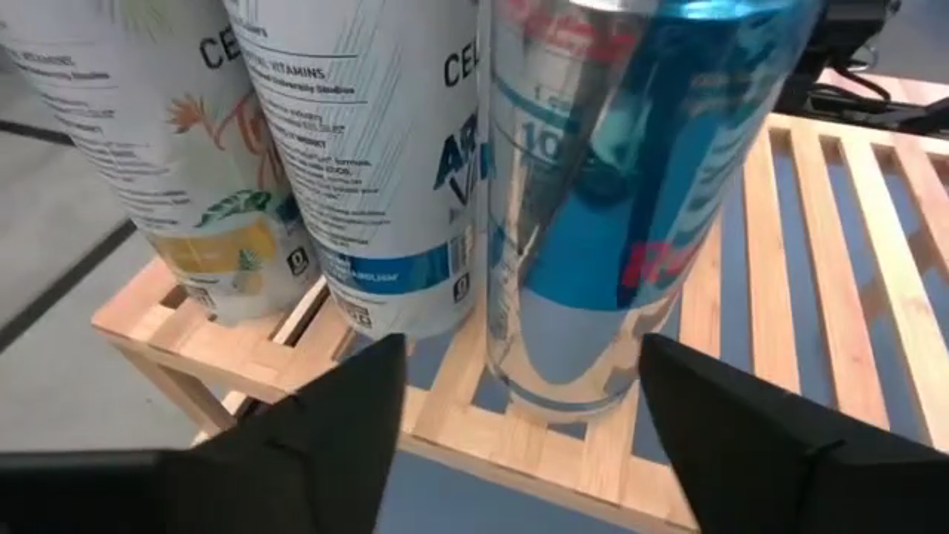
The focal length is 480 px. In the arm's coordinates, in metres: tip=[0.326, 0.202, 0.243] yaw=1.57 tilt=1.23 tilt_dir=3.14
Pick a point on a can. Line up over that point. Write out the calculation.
Can: pixel (129, 64)
Going straight down, the gripper lands at: (514, 477)
Error right in the picture ~ -0.090 m
Error up in the picture ~ 0.042 m
Picture right, in the arm's axes = (cos(yaw), sin(yaw)) = (cos(1.57), sin(1.57)) = (0.001, 1.000)
Picture up, in the arm's axes = (-sin(yaw), cos(yaw)) = (-1.000, 0.001)
Move = error right * picture right + error up * picture up = -0.090 * (0.001, 1.000) + 0.042 * (-1.000, 0.001) = (-0.042, -0.090) m
New position = tip + move = (0.326, 0.202) + (-0.042, -0.090) = (0.284, 0.112) m
Length of the move = sqrt((-0.042)**2 + (-0.090)**2) = 0.099 m
Lined up before the move (within 0.02 m)? 0.099 >= 0.02, so no
